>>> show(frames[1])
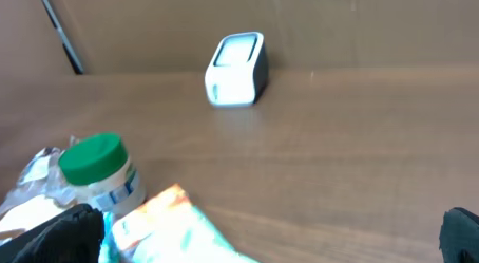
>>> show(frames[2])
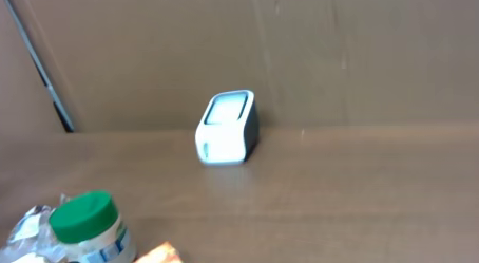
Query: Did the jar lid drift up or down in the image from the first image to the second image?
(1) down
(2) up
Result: 1
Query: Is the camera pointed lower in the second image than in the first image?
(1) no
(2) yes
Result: 1
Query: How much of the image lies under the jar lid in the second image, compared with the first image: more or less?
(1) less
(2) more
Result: 1
